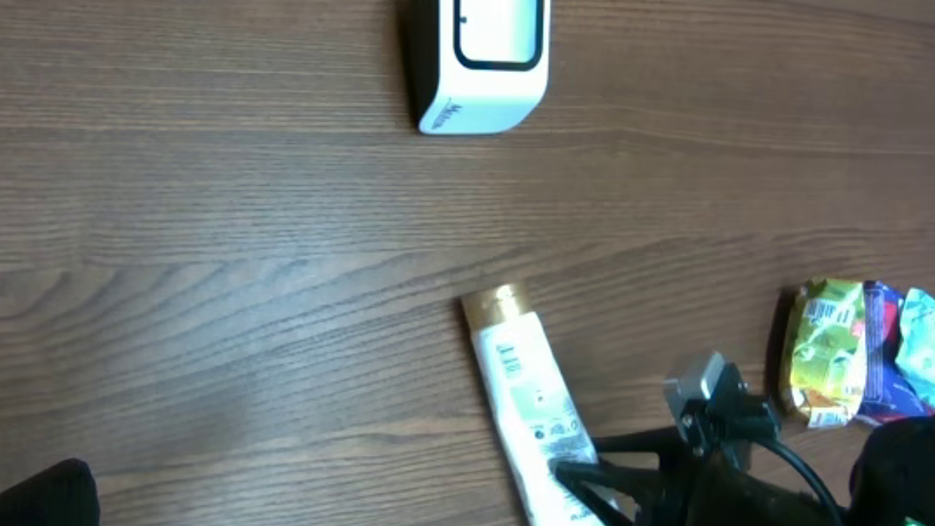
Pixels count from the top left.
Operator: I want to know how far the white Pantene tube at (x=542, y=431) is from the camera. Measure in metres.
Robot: 0.395 m
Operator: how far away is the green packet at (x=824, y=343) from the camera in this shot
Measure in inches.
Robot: 20.1 in
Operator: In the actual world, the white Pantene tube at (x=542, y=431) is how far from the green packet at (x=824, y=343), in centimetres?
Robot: 31.6 cm
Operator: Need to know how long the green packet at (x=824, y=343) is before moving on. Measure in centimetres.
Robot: 13.5 cm
